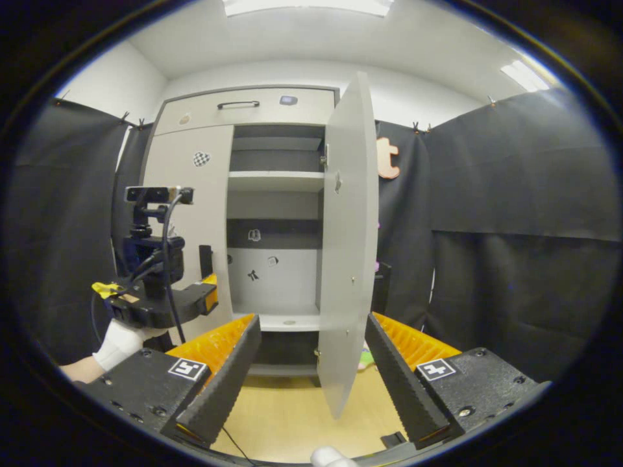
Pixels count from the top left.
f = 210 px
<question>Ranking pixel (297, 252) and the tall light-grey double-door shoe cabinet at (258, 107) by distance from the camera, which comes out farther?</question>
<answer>Pixel (297, 252).</answer>
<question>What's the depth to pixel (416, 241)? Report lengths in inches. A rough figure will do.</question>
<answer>43 inches.</answer>
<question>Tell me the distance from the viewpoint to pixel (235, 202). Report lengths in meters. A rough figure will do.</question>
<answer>0.70 meters.</answer>
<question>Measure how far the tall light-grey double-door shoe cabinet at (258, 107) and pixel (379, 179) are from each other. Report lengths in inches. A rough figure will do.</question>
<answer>31 inches.</answer>
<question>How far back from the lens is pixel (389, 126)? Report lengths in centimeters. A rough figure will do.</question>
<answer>107 centimeters.</answer>
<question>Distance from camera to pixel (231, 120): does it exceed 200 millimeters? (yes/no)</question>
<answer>Yes.</answer>
